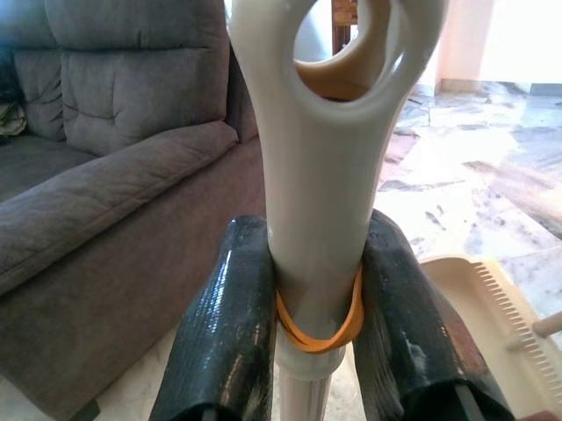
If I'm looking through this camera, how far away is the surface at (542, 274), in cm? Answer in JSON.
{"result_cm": 105.1}
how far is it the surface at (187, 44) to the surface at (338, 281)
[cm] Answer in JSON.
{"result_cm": 88.8}
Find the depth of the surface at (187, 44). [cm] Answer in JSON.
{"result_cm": 83.2}
